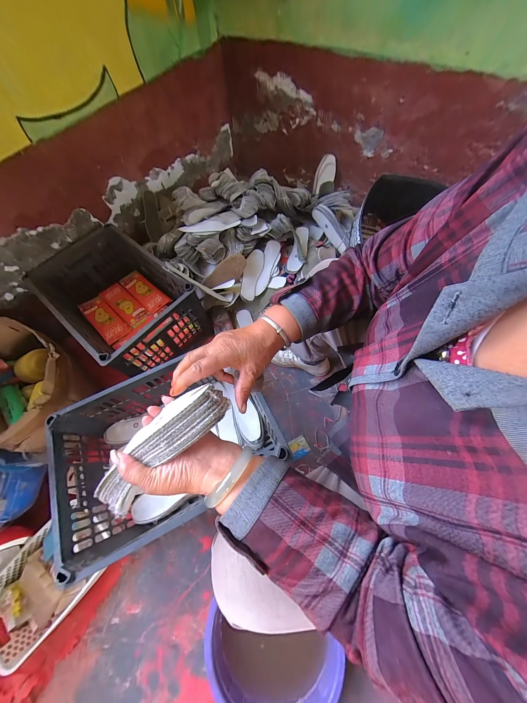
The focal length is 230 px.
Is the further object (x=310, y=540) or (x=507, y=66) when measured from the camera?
(x=507, y=66)

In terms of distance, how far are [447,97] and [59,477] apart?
1.600 meters

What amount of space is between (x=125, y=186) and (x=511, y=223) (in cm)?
121.7

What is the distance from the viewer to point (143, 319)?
0.894 m

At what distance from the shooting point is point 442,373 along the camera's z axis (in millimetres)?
164

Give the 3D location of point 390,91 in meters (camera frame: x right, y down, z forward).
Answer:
(0.450, -0.917, 0.795)

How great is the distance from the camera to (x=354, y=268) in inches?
13.07

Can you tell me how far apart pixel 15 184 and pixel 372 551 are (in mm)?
1184

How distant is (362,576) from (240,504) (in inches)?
5.02

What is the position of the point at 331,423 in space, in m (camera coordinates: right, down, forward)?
(0.229, 0.244, 0.760)

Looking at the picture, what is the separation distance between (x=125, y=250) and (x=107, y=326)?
33.7 centimetres

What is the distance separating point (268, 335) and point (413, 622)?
268 mm

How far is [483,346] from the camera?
0.574 feet

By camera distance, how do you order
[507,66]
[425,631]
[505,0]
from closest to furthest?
1. [425,631]
2. [505,0]
3. [507,66]

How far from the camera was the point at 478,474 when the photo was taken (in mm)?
146

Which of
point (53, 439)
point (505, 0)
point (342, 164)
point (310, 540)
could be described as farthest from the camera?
point (342, 164)

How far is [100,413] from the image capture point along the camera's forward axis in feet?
2.059

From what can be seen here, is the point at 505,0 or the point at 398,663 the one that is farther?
the point at 505,0

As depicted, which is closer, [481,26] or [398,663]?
[398,663]

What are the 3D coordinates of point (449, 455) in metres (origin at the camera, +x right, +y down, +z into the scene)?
(0.135, 0.076, 0.164)

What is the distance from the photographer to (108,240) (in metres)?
0.891

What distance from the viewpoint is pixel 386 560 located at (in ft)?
0.677

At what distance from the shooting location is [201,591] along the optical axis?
23.76 inches
